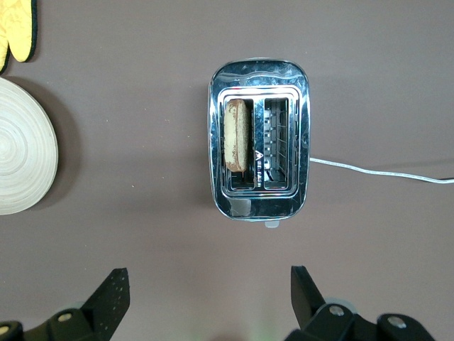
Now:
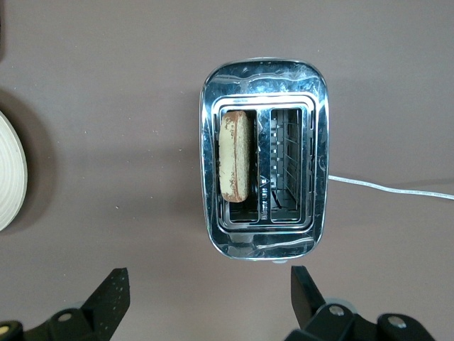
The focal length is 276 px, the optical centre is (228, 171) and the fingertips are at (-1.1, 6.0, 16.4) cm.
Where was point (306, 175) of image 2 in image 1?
[292, 151]
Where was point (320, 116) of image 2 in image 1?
[303, 104]
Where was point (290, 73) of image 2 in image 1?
[279, 70]
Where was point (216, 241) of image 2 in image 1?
[220, 205]
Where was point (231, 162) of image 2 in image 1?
[233, 137]
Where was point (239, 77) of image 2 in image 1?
[239, 74]
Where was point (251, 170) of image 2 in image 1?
[249, 151]
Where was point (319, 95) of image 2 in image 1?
[302, 87]
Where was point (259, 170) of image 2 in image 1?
[255, 148]
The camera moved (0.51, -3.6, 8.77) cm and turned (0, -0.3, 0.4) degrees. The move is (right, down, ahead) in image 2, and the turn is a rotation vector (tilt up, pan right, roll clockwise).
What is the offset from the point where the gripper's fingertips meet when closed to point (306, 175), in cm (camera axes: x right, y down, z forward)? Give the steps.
In image 1: (292, 151)
Lens distortion: small
Without the rotation = (292, 151) rotated by (0, 0.3, -0.4) degrees = (293, 151)
Parallax in y = 151 - 175 = -24 px
Pixels from centre = 151 - 171 = -20 px
Depth = (focal length · move down - pixels from centre · move ahead) / parallax = (276 · (-3.6) - (-20) · 8.77) / (-24) = (-993.6 - (-175.4)) / (-24) = -818.2 / (-24) = 34.1 cm
Right of the camera = (x - centre x) · depth / focal length = (306 - 228) · 34.1 / 276 = 9.6 cm
Down from the camera = (y - centre y) · depth / focal length = (175 - 171) · 34.1 / 276 = 0.5 cm
Offset = (right, down, depth) - fingertips = (9.6, 0.5, 34.1) - (-1.1, 6.0, 16.4) = (10.7, -5.5, 17.7) cm
If I closed now, would that point be between the fingertips? no
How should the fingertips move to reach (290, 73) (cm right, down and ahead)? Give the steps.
In image 1: (279, 70)
Lens distortion: small
Without the rotation = (279, 70) rotated by (0, 0.3, -0.4) degrees = (280, 70)
Parallax in x = 280 - 290 = -10 px
Pixels from centre = 280 - 228 = 52 px
Depth = (focal length · move right - pixels from centre · move ahead) / parallax = (276 · 0.51 - 52 · 8.77) / (-10) = (140.76 - 456.04) / (-10) = -315.28 / (-10) = 31.5 cm
Right of the camera = (x - centre x) · depth / focal length = (290 - 228) · 31.5 / 276 = 7.1 cm
Down from the camera = (y - centre y) · depth / focal length = (73 - 171) · 31.5 / 276 = -11.2 cm
Offset = (right, down, depth) - fingertips = (7.1, -11.2, 31.5) - (-1.1, 6.0, 16.4) = (8.2, -17.2, 15.1) cm
If I closed now, would that point be between the fingertips? no
